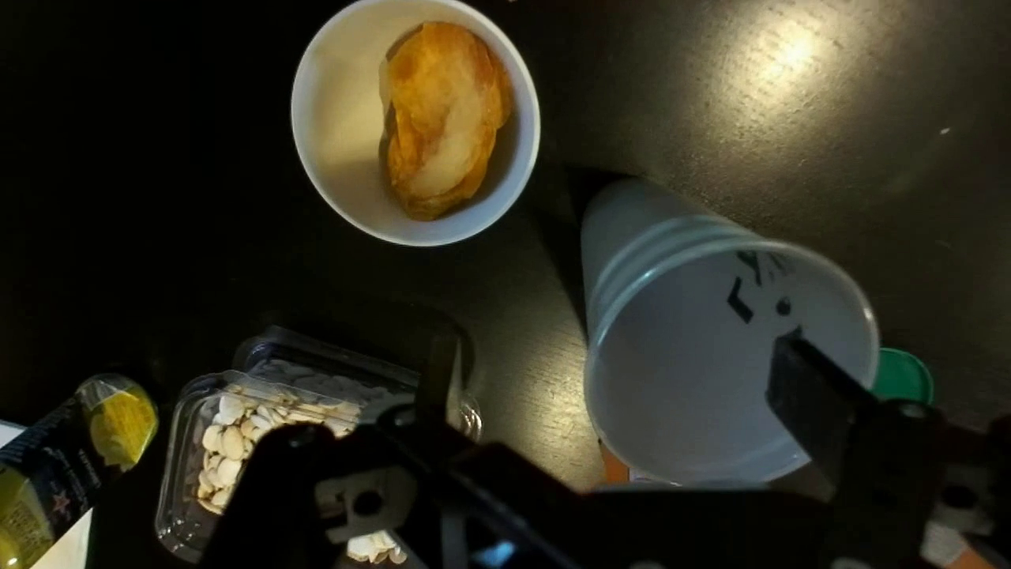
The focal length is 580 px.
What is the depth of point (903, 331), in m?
0.378
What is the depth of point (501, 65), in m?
0.277
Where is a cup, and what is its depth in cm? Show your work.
Position in the image: (338, 105)
Edges: (292, 123), (539, 123)
Size in pixels = 539 - 292 = 247 px
Physical size ≈ 11.4 cm
Depth = focal length * physical size / size in pixels = 580 * 11.4 / 247 = 26.8 cm
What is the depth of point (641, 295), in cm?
33.3
